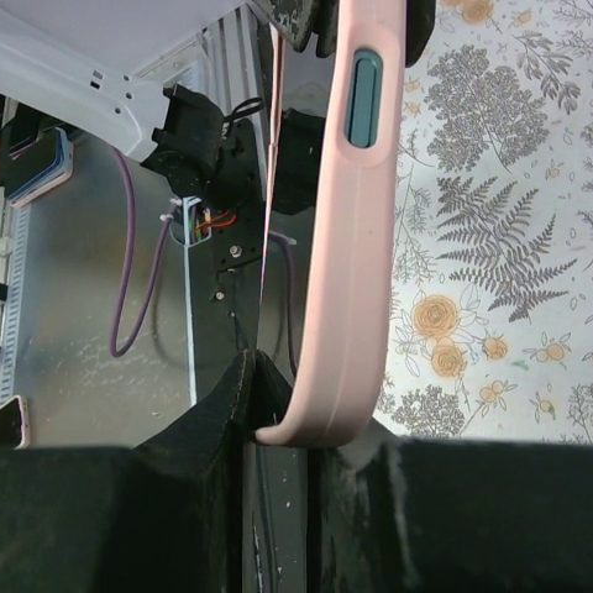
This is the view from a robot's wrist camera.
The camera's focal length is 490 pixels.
Laterally, the teal side button seen at x=360, y=99 lies away from the gripper tips by 0.5 inches right.
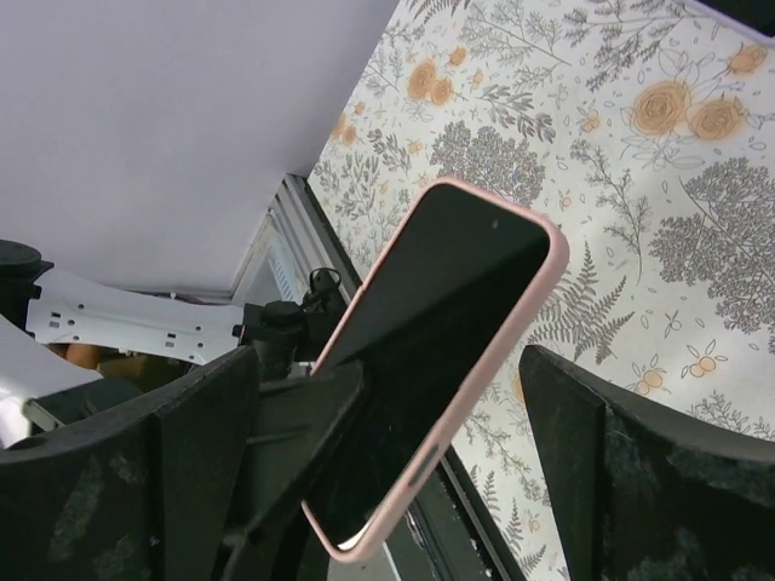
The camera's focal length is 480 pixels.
Laterally, the pink phone case seen at x=547, y=272 lies away from the gripper tips by 2.1 inches right.
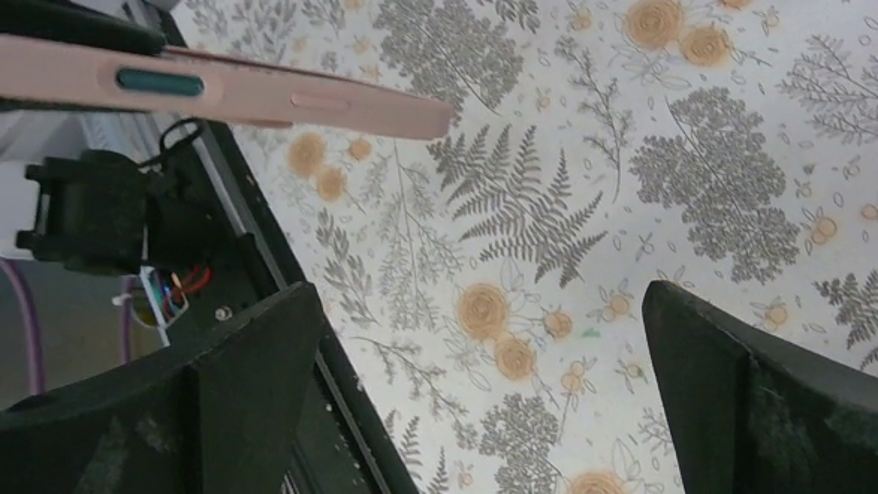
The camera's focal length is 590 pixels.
Laterally, the case seen at x=225, y=89 lies away from the gripper tips by 2.5 inches left.
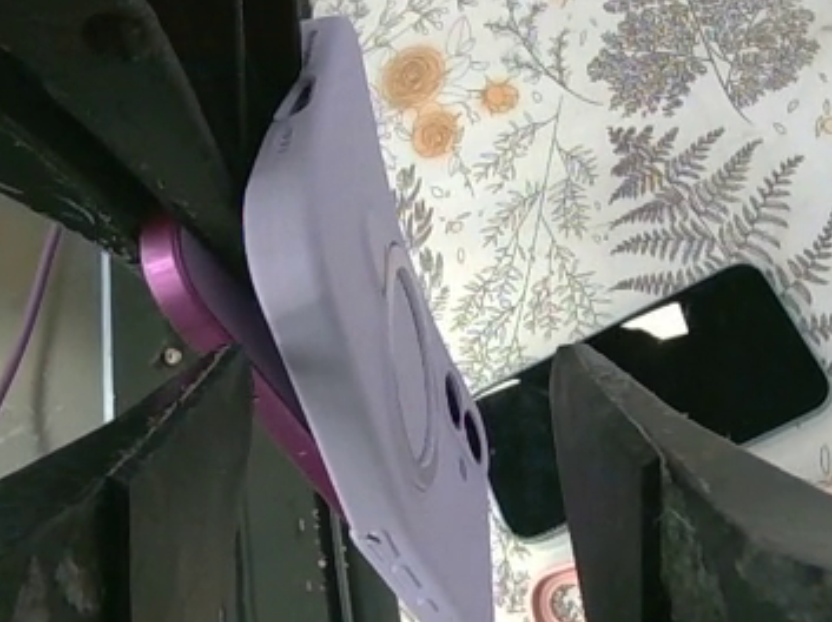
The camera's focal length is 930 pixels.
Laterally, the lilac case seen at x=350, y=217 lies away from the gripper tips by 0.3 inches left.
